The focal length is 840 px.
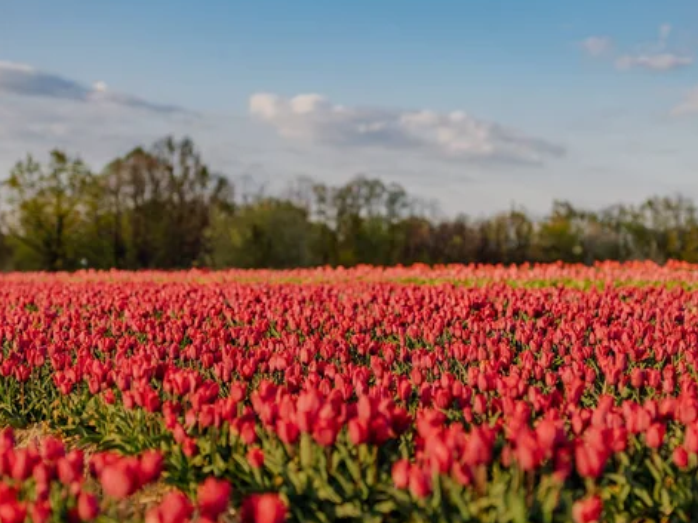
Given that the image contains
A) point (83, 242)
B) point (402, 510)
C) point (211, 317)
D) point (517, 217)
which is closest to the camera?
point (402, 510)

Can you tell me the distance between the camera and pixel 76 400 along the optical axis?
5970 millimetres

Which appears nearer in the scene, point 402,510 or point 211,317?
point 402,510

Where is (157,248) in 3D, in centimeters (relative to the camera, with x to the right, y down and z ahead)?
(-1145, -80, 5078)

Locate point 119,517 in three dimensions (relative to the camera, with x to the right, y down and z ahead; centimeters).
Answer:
(-112, 125, 414)

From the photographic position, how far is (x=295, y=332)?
325 inches

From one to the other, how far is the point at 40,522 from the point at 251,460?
0.98 meters

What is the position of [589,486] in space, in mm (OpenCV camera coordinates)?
(972, 912, 3405)

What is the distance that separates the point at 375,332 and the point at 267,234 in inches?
1312

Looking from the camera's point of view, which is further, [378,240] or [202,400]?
[378,240]

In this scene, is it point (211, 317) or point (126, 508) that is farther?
point (211, 317)

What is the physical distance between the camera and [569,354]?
276 inches

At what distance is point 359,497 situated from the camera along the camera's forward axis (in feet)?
12.7

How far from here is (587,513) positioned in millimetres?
3197

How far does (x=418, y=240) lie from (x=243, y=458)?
172 ft

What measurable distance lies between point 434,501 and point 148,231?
162ft

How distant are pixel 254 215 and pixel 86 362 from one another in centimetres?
3605

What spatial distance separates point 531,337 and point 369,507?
4101mm

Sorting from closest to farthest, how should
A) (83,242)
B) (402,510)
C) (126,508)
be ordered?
(402,510) → (126,508) → (83,242)

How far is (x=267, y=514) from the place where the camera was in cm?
311

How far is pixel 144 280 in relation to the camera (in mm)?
19624

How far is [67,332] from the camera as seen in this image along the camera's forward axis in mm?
8730

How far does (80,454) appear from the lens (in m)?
3.85
